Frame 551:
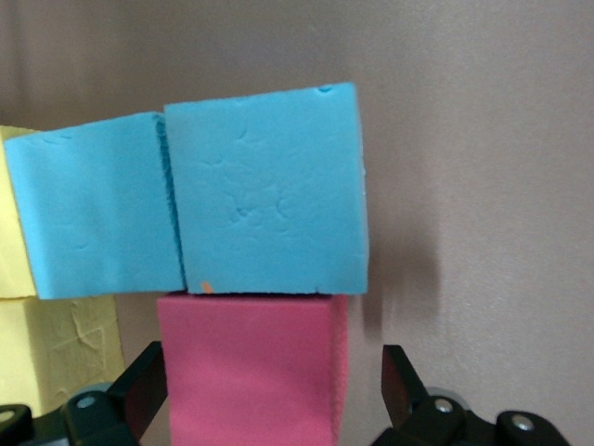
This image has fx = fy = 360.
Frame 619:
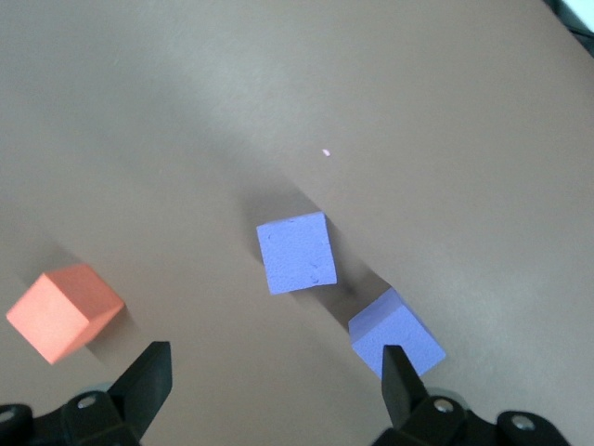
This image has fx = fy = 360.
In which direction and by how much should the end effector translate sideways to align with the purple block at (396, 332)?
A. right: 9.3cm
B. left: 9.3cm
A
